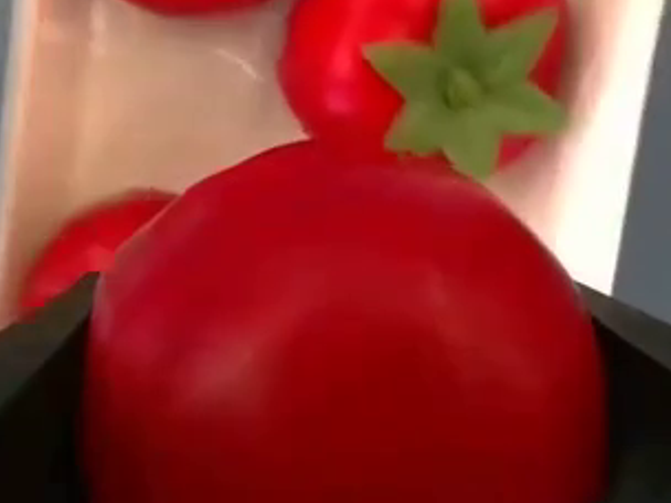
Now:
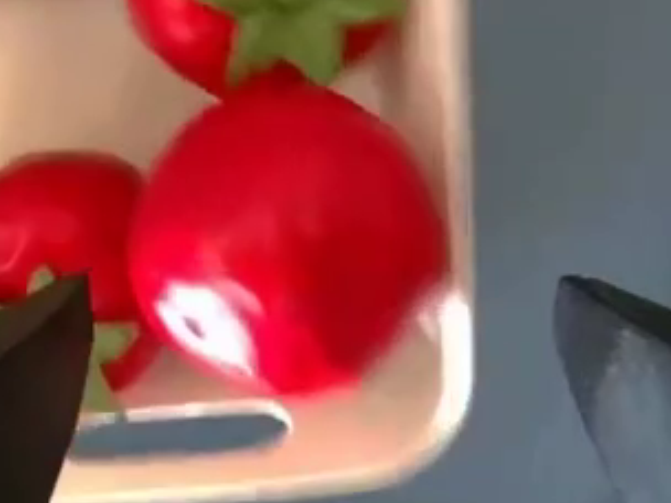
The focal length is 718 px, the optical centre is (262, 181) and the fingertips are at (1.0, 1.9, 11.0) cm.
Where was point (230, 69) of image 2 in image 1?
[386, 147]
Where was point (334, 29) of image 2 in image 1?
[495, 134]
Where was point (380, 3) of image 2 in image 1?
[545, 119]
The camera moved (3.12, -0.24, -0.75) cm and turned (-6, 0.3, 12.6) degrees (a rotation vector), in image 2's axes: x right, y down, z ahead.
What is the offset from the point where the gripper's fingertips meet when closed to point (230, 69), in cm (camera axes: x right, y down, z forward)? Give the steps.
Match in image 1: (386, 147)
Lens distortion: small
With the camera's turn undone = (386, 147) rotated by (6, -0.3, -12.6) degrees = (365, 45)
Parallax in x = 365 - 230 = 135 px
Pixels from centre = 365 - 262 = 103 px
Depth = (focal length * move right - pixels from centre * move ahead) / parallax = (718 * 3.12 - 103 * (-0.75)) / 135 = (2240.16 - (-77.25)) / 135 = 2317.41 / 135 = 17.2 cm
Right of the camera = (x - centre x) * depth / focal length = (230 - 262) * 17.2 / 718 = -0.8 cm
Down from the camera = (y - centre y) * depth / focal length = (69 - 181) * 17.2 / 718 = -2.7 cm
Offset = (right, down, depth) - fingertips = (-0.8, -2.7, 17.2) - (1.0, 1.9, 11.0) = (-1.8, -4.6, 6.2) cm
Between the fingers? no
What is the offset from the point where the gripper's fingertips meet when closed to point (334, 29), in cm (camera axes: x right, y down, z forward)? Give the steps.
Match in image 1: (495, 134)
Lens distortion: small
With the camera's turn undone = (495, 134) rotated by (6, -0.3, -12.6) degrees = (470, 8)
Parallax in x = 470 - 334 = 136 px
Pixels from centre = 470 - 262 = 208 px
Depth = (focal length * move right - pixels from centre * move ahead) / parallax = (718 * 3.12 - 208 * (-0.75)) / 136 = (2240.16 - (-156)) / 136 = 2396.16 / 136 = 17.6 cm
Right of the camera = (x - centre x) * depth / focal length = (334 - 262) * 17.6 / 718 = 1.8 cm
Down from the camera = (y - centre y) * depth / focal length = (29 - 181) * 17.6 / 718 = -3.7 cm
Offset = (right, down, depth) - fingertips = (1.8, -3.7, 17.6) - (1.0, 1.9, 11.0) = (0.8, -5.6, 6.6) cm
Between the fingers? no
